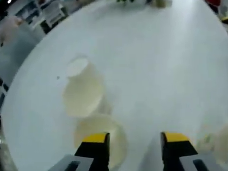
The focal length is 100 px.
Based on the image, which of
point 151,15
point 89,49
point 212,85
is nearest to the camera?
point 212,85

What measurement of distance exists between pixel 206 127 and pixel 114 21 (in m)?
0.524

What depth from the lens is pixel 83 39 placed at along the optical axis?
401 mm

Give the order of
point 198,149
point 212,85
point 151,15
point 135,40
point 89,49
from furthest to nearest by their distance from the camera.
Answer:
1. point 151,15
2. point 89,49
3. point 135,40
4. point 212,85
5. point 198,149

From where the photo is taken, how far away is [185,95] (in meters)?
0.187

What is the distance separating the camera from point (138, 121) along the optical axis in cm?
18.9

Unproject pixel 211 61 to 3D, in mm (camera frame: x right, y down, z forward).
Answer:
(288, -78, 207)

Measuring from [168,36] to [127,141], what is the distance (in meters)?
0.342

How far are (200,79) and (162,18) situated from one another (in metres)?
0.352

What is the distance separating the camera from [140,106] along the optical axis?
204mm

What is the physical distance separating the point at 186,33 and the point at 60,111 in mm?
500

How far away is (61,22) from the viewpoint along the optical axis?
27.79 inches

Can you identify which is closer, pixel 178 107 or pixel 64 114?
pixel 178 107

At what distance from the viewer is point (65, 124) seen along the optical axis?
22.6cm

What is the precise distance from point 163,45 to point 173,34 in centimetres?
9.0

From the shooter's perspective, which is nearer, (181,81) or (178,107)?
(178,107)

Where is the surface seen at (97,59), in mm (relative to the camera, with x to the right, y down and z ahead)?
(-50, -79, 308)

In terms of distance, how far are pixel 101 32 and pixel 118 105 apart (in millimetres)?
324

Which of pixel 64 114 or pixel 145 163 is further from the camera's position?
pixel 64 114

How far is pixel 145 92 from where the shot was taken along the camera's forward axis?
216 millimetres

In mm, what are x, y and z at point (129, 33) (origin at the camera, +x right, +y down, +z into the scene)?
(50, -188, 344)

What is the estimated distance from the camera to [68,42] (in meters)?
0.430

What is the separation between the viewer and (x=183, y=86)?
0.650 ft
